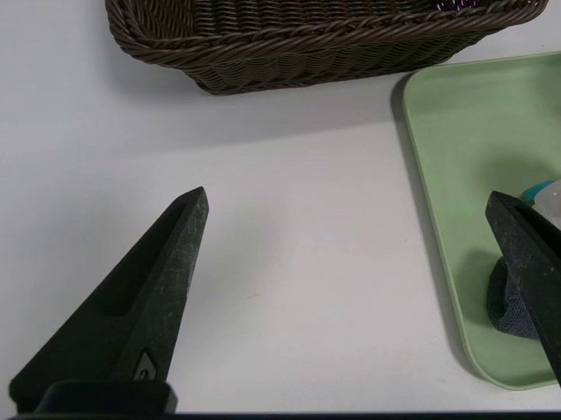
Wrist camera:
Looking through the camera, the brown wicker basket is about 23.4 centimeters away.
